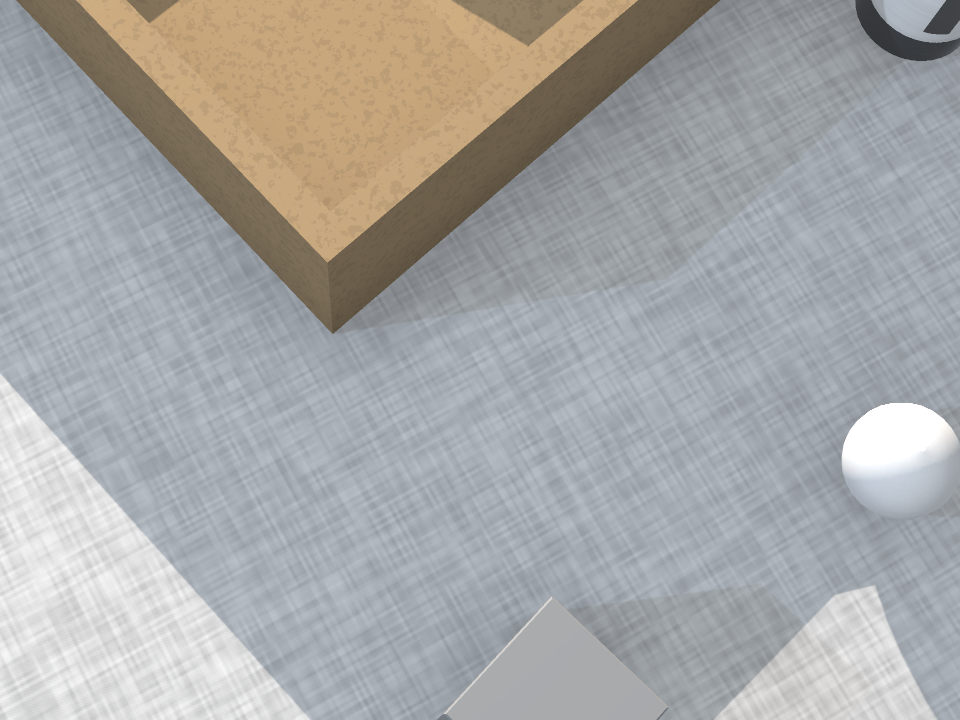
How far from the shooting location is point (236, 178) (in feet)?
1.54

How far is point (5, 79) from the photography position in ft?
1.78

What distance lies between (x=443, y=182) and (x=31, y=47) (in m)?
0.18

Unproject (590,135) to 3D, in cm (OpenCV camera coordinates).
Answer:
(4.1, -8.3, 55.4)

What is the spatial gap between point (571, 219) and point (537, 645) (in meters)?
0.17

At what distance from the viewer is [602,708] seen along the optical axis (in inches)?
17.69

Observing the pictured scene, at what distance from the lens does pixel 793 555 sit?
1.693ft

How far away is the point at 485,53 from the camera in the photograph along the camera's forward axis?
0.56 metres

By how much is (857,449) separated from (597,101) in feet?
0.52

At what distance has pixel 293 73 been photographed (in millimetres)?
549

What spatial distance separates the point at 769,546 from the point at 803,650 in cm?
3.7

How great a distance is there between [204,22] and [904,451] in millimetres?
294

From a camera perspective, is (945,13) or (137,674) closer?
(137,674)

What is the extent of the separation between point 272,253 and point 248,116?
6.4 centimetres

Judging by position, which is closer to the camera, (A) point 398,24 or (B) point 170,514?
(B) point 170,514

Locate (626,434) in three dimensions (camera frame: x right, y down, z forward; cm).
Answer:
(5.1, 2.6, 52.4)

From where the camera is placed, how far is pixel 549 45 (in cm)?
48.0

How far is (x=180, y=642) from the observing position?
1.617 feet

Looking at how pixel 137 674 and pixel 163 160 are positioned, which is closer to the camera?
pixel 137 674

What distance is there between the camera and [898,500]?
49.2cm

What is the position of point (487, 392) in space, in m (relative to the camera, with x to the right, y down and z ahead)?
(0.003, 0.011, 0.524)
